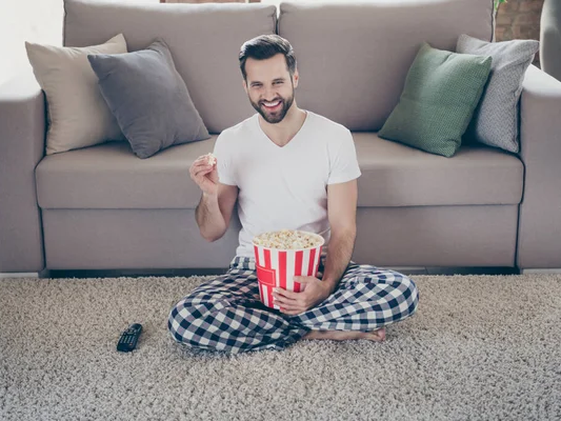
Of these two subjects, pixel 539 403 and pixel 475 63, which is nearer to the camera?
pixel 539 403

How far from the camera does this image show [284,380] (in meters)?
2.00

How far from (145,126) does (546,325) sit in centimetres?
149

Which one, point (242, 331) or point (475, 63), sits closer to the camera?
point (242, 331)

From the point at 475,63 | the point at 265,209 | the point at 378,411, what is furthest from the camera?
the point at 475,63

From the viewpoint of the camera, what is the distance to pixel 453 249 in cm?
273

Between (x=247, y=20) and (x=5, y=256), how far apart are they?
131 cm

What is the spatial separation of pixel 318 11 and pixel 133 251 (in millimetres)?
1224

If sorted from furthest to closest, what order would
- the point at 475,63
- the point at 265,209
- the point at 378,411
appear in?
the point at 475,63 > the point at 265,209 > the point at 378,411

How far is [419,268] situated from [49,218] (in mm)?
1332

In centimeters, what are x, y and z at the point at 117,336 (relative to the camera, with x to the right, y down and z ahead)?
(-48, 37, 228)

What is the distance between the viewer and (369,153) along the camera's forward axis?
2.75 m

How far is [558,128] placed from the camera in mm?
2613

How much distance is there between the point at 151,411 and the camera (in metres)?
1.87

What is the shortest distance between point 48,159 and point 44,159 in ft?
0.06

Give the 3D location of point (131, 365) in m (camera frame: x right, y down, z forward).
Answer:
(-0.41, 0.42, 2.10)

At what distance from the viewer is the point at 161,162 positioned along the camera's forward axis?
2.67m

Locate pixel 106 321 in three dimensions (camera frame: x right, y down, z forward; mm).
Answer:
(-537, 343, 2381)

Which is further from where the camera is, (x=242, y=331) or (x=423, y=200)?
(x=423, y=200)

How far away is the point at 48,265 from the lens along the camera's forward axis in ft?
9.00

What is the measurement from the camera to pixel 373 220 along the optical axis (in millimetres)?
2686

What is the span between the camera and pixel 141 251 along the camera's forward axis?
2.73 meters

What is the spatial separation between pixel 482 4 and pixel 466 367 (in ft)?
5.53
